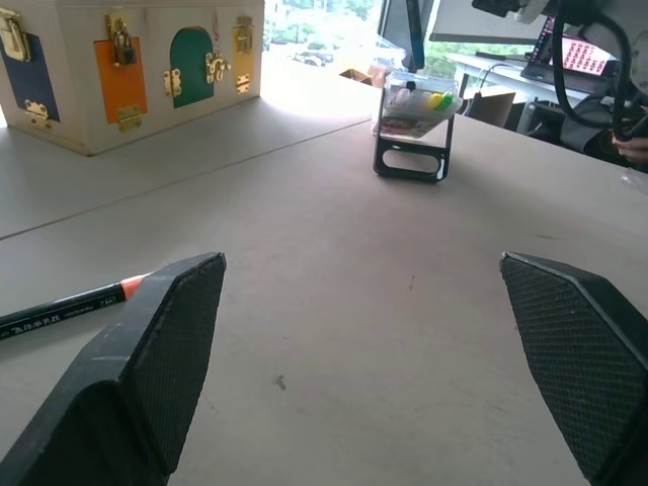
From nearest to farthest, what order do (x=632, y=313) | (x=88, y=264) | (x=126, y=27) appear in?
(x=632, y=313) → (x=88, y=264) → (x=126, y=27)

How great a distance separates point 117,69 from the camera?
335mm

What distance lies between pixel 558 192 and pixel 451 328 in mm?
274

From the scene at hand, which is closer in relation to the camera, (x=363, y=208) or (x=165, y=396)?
(x=165, y=396)

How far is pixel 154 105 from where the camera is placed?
1.260 ft

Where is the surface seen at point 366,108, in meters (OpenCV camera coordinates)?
(0.060, -0.198, 0.581)

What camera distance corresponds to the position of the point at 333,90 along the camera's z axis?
24.72 inches

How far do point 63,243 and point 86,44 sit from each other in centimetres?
16.5

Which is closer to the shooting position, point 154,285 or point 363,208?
point 154,285

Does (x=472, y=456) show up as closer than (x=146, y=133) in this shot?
Yes

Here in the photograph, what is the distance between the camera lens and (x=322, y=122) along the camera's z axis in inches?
20.00

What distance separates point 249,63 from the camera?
0.50 metres

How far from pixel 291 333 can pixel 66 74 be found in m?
0.27

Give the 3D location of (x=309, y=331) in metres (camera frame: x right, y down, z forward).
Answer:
(-0.008, 0.047, 0.220)

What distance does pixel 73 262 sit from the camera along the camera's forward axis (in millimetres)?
236

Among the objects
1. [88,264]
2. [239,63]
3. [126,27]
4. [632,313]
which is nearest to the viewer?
[632,313]

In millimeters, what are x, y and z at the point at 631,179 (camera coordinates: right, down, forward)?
(377, -80, 486)

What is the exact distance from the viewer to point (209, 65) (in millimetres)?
433

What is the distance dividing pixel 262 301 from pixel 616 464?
189 millimetres

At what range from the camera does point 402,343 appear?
0.22 meters

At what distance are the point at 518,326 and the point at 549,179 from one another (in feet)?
1.39

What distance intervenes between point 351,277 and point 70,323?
16.0 centimetres

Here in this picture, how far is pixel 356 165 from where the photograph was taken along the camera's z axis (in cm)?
41.4
